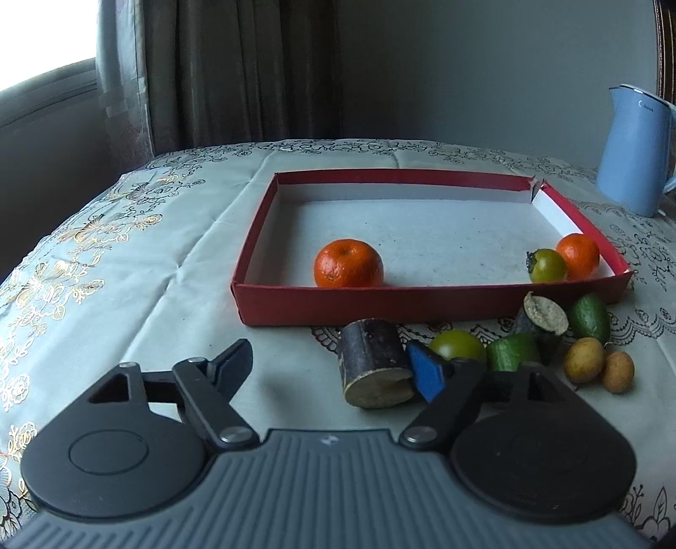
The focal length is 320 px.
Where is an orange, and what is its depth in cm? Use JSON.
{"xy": [346, 264], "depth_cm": 19.1}
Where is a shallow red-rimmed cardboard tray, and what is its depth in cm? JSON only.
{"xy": [505, 216], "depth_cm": 30.9}
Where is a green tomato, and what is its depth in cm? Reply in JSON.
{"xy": [545, 264], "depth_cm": 19.7}
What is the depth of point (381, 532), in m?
0.035
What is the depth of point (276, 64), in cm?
81.1
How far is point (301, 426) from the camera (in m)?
0.140
